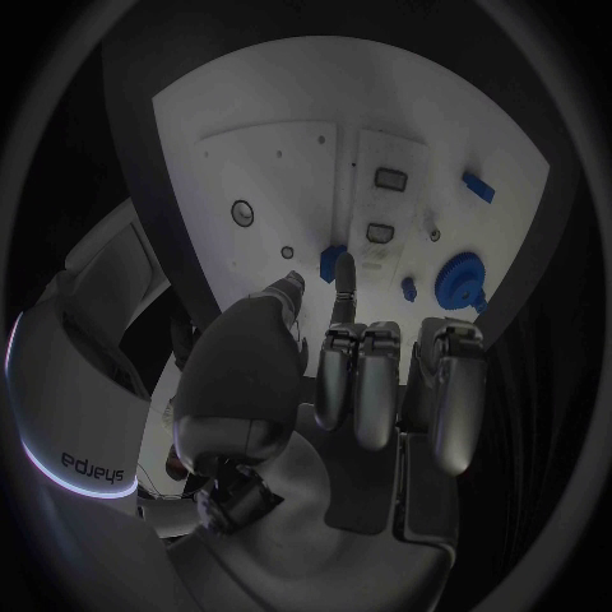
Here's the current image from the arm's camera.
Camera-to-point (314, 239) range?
0.145 metres
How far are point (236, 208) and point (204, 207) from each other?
0.039 metres
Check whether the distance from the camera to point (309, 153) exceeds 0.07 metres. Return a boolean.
true
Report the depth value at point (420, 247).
0.139 metres
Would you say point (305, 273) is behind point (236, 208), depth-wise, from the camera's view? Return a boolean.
true
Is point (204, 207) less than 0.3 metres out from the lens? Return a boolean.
true
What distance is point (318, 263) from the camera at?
0.160 metres
